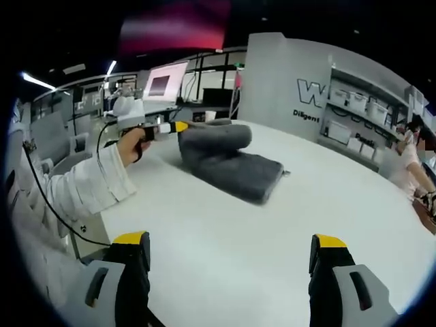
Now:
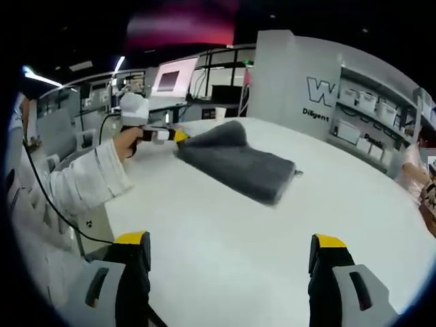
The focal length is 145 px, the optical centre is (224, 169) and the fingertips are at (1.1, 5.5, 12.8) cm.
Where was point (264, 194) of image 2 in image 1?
[253, 195]
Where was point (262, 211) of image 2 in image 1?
[252, 212]
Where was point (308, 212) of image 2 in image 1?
[297, 211]
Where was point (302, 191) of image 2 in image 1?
[291, 191]
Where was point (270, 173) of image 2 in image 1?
[259, 174]
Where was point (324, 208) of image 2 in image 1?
[314, 206]
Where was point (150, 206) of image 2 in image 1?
[149, 209]
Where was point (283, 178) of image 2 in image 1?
[270, 179]
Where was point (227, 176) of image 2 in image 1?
[218, 178]
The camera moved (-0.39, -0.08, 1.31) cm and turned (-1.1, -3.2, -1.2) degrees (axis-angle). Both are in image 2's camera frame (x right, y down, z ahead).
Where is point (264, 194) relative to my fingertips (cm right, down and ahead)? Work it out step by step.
Same point in image 1: (253, 195)
Lens distortion: small
With the camera's turn undone = (253, 195) rotated by (1.1, 3.2, 1.2) degrees = (261, 193)
Disparity in x = 261 − 264 = -3 px, too small to triangulate
Depth by eye ≈ 27.6 cm
Right of the camera ≈ 7.9 cm
Down from the camera ≈ 5.1 cm
Offset = (right, down, depth) − fingertips = (7.9, 5.1, 27.6) − (1.1, 5.5, 12.8) = (6.8, -0.4, 14.8) cm
If I closed now, would that point be between the fingertips? no
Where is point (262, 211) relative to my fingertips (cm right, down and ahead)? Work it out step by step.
Same point in image 1: (252, 212)
Lens distortion: small
With the camera's turn undone = (252, 212) rotated by (1.1, 3.2, 1.2) degrees = (259, 210)
Disparity in x = 259 − 262 = -3 px, too small to triangulate
Depth by eye ≈ 25.0 cm
Right of the camera ≈ 6.9 cm
Down from the camera ≈ 7.8 cm
Offset = (right, down, depth) − fingertips = (6.9, 7.8, 25.0) − (1.1, 5.5, 12.8) = (5.8, 2.3, 12.2) cm
If I closed now, would that point be between the fingertips? no
